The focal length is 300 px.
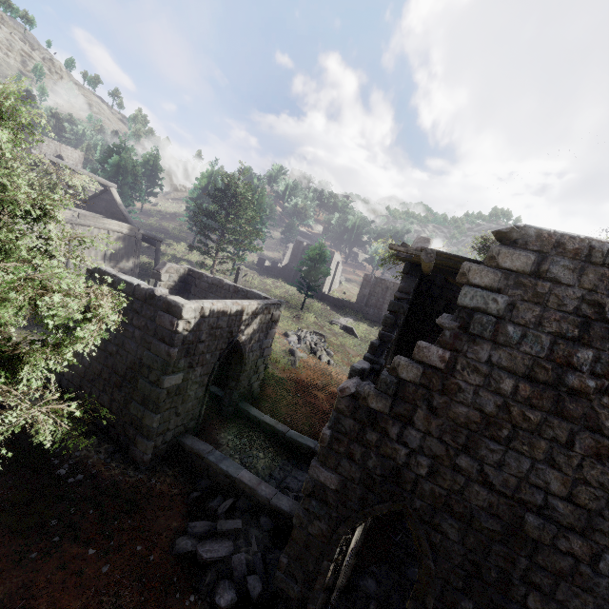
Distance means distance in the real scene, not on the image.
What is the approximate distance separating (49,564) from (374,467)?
6868 millimetres

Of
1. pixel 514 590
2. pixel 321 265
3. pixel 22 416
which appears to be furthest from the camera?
pixel 321 265

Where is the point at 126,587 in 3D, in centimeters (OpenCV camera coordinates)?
(-368, 585, 629)

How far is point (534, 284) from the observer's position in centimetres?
511

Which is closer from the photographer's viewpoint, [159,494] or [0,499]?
[0,499]

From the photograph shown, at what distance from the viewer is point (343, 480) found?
652cm

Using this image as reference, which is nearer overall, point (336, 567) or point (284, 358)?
point (336, 567)

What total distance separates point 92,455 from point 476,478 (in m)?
9.87

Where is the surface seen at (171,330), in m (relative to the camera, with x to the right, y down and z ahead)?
(-3.66, 0.72, 8.39)

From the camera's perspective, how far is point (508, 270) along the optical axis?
17.2 feet

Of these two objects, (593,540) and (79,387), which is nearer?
(593,540)

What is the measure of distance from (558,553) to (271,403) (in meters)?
11.0

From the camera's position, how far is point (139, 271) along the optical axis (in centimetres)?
2719

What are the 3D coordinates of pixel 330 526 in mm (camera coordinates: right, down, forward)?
(571, 4851, 6648)

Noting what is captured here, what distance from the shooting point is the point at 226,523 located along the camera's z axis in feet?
26.3

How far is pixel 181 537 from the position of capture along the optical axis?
771cm

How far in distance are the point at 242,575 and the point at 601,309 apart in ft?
30.1

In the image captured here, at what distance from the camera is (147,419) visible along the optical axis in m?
8.80

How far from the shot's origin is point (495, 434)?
5367 millimetres

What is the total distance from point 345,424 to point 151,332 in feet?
19.7

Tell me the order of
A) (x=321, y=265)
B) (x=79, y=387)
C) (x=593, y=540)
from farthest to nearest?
(x=321, y=265), (x=79, y=387), (x=593, y=540)

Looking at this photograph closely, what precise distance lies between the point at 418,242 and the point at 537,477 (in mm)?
6724

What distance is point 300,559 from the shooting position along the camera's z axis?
696 cm
